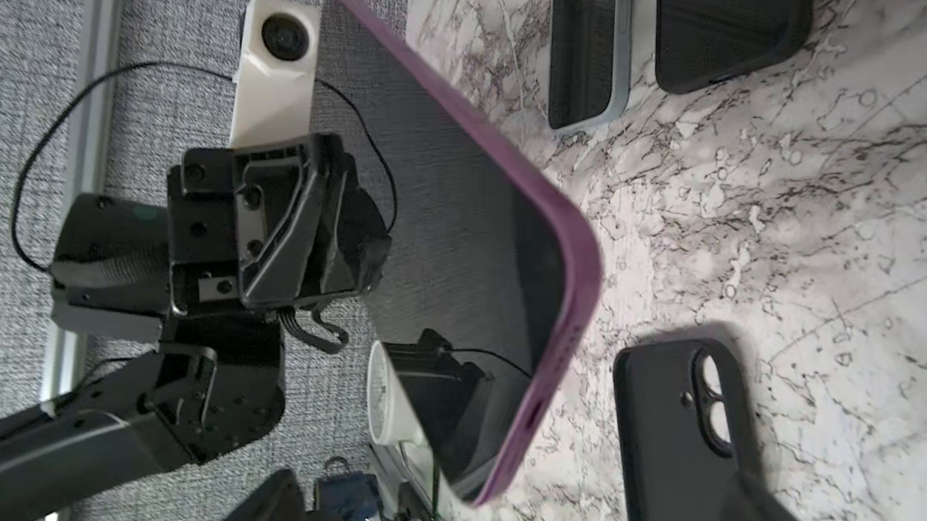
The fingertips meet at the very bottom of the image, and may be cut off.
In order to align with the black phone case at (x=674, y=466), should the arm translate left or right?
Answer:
right
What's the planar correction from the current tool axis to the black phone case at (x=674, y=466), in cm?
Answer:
right 7.6 cm, down 10.7 cm
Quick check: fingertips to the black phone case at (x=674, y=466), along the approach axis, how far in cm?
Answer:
approximately 9.1 cm
